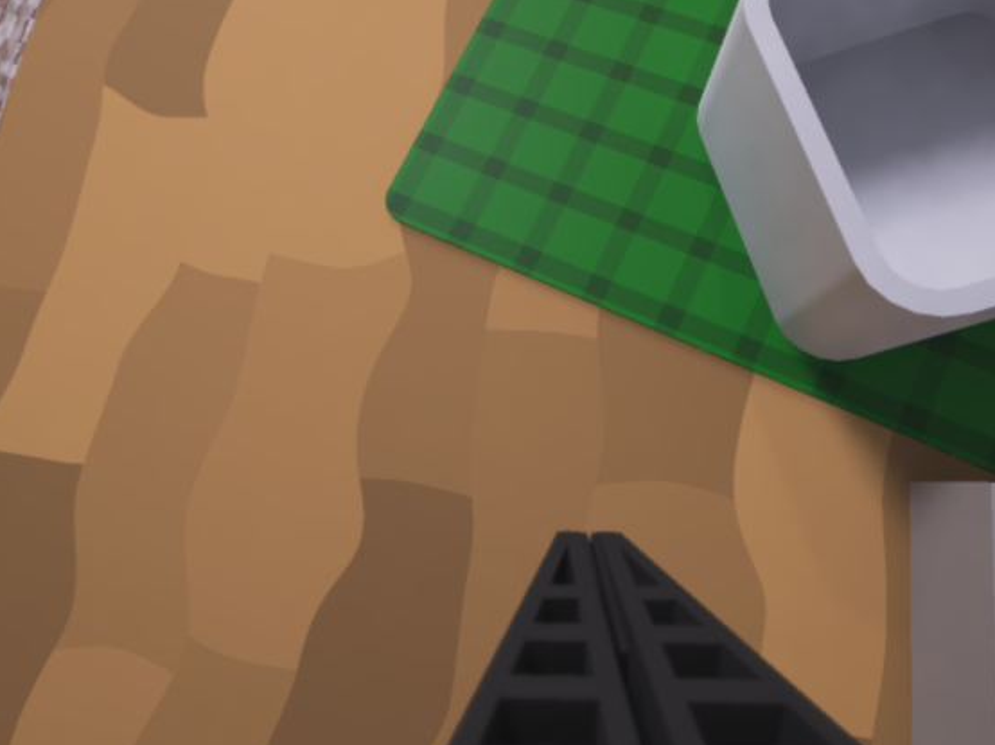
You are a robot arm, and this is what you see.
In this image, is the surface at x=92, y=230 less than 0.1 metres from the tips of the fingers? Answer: no
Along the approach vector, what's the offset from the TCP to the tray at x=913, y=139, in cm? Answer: 10.4 centimetres
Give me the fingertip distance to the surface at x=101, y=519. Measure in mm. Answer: 181 millimetres
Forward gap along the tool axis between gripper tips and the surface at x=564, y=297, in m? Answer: 0.093 metres
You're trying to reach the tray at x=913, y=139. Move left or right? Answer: right
